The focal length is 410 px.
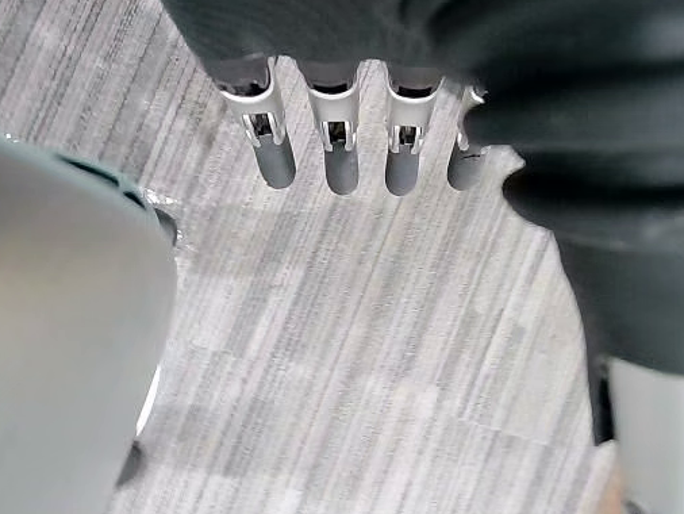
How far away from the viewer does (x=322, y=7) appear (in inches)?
2.73

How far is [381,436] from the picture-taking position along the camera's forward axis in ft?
2.189

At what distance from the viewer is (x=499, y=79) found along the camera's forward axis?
5.6 centimetres

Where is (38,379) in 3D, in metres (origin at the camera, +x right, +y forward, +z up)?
(-0.093, 0.138, -0.038)

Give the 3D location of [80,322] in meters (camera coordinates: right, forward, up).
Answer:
(-0.087, 0.148, -0.022)

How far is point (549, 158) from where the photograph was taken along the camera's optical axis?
5.6 cm

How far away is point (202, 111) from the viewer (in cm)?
54.4

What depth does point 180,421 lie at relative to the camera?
1.955ft

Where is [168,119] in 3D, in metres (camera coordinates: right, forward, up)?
(-0.215, 0.539, 0.172)

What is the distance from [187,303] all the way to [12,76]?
0.331 meters

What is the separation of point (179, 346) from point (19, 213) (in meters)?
0.475

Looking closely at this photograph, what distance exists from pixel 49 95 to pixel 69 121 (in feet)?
0.117

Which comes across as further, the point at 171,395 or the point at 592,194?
the point at 171,395

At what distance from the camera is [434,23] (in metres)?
0.058

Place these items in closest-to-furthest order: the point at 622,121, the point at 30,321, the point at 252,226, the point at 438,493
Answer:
1. the point at 622,121
2. the point at 30,321
3. the point at 252,226
4. the point at 438,493

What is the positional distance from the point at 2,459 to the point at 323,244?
481 mm

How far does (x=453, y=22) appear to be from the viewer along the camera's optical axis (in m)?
0.055

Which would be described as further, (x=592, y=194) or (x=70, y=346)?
(x=70, y=346)

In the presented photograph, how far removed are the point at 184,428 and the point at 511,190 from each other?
0.636 metres

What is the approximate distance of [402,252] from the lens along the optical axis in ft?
2.068

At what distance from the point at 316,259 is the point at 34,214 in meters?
0.463

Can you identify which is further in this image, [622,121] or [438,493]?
[438,493]

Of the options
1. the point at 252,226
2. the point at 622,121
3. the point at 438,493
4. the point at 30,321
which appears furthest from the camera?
the point at 438,493
